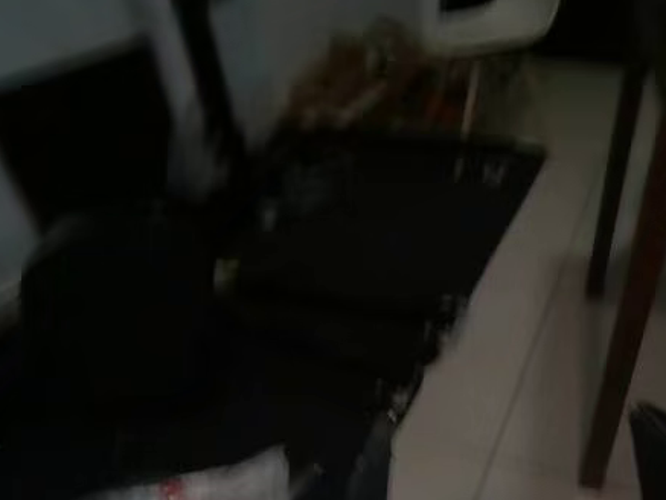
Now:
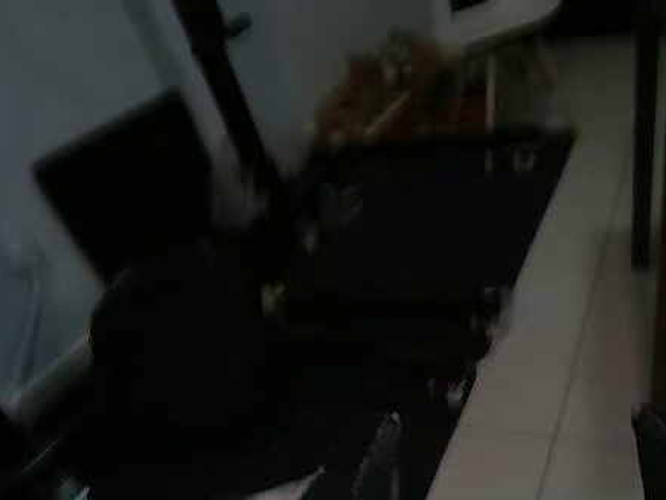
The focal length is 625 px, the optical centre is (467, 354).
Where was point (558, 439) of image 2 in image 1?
[496, 456]
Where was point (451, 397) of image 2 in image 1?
[397, 399]
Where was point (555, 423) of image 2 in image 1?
[495, 439]
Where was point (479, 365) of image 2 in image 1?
[425, 371]
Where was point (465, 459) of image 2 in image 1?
[403, 464]
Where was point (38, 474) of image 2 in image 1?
out of view
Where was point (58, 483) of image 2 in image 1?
out of view
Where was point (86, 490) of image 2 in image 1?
out of view
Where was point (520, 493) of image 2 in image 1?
out of view
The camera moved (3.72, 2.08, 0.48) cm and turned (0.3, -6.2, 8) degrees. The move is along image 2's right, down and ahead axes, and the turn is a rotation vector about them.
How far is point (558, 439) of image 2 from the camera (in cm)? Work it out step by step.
Same point in image 1: (496, 456)
Lens distortion: small
With the camera's turn undone = (496, 456) rotated by (-0.3, 6.2, -8) degrees = (579, 451)
Shift in x = 579 - 558 = 21 px
Pixels from centre = 579 - 467 = 112 px
Depth = (focal length × move right - pixels from centre × move ahead) / shift = (625 × 3.72 - 112 × 0.48) / 21 = (2325 - 53.76) / 21 = 2271.24 / 21 = 108.2 cm
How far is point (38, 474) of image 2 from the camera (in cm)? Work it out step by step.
Same point in image 1: out of view, so can't triangulate
Depth ≈ 104.1 cm
